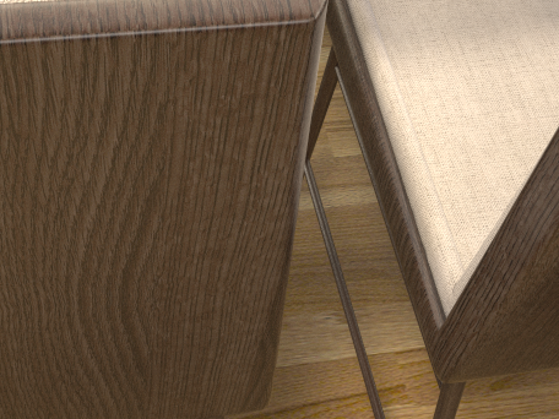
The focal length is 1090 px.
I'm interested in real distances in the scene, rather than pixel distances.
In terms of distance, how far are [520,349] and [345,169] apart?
0.73m

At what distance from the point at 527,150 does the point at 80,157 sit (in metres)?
0.60

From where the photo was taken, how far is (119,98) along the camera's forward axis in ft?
1.65

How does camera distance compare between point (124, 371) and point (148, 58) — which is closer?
point (148, 58)

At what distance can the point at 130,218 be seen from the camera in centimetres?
60

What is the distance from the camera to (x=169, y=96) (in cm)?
51

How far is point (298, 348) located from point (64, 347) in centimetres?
72

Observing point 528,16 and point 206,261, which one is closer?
point 206,261

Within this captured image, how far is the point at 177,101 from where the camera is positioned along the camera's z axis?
51 centimetres

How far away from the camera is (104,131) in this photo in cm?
52

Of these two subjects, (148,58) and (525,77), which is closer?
(148,58)

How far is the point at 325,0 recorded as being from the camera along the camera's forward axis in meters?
0.49

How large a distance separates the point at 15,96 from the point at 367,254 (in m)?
1.07

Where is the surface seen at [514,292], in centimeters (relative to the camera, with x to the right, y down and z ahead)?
(17, 6, 81)

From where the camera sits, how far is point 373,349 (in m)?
1.43

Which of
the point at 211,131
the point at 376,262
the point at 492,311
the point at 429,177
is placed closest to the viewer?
the point at 211,131

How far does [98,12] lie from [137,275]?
229mm

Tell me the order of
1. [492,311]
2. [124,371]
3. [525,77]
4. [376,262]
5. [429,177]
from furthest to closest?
[376,262]
[525,77]
[429,177]
[492,311]
[124,371]

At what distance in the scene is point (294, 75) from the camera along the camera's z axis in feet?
1.69

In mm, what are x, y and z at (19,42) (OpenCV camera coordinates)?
(-110, -71, 456)

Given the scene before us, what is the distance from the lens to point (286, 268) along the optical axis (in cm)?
70

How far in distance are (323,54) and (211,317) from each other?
42.4 inches

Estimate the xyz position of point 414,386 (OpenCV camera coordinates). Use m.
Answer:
(0.17, 0.23, 1.41)
